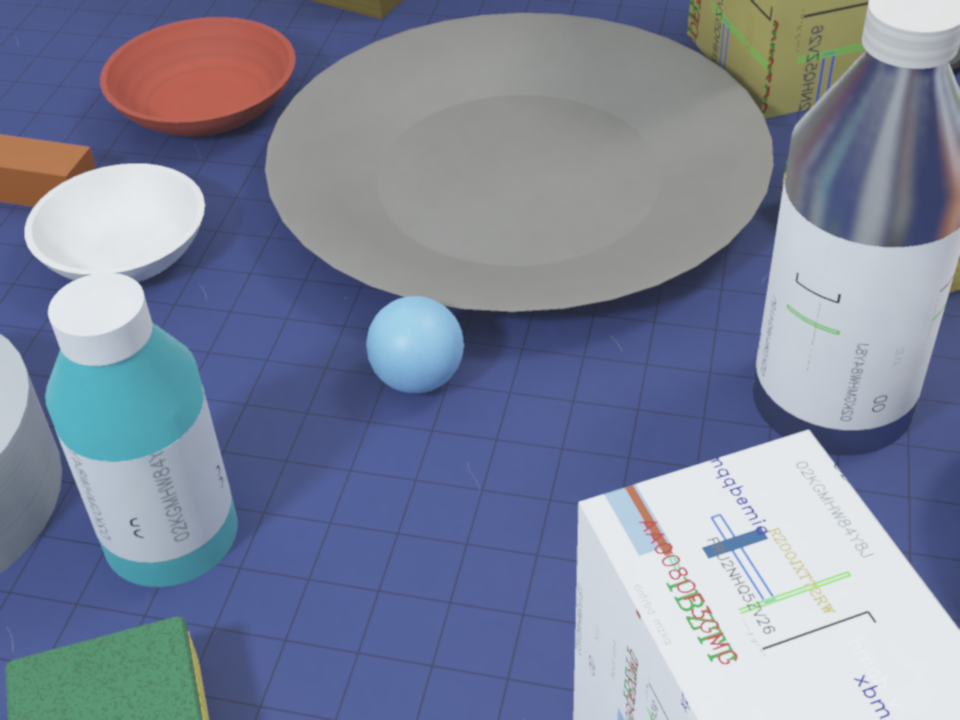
Ranking the spot at [41, 391] and the spot at [928, 66] by depth, the farther comes out as the spot at [41, 391].
The real-world distance between the bowl at pixel [116, 222] and the ball at pixel [415, 344] is approximately 8 inches.
The z-distance from the camera to the spot at [140, 274] is 23 inches.
Between the bowl at pixel [116, 222] and the bottle at pixel [866, 237], the one closer to the camera is the bottle.
